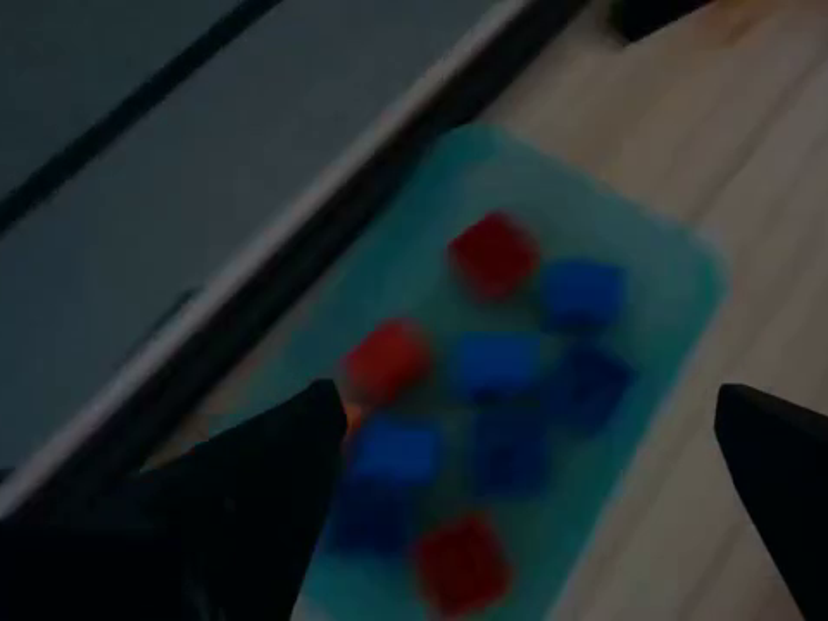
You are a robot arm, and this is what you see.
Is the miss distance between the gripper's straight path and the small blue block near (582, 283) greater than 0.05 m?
No.
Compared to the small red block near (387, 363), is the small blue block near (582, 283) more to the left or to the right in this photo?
right
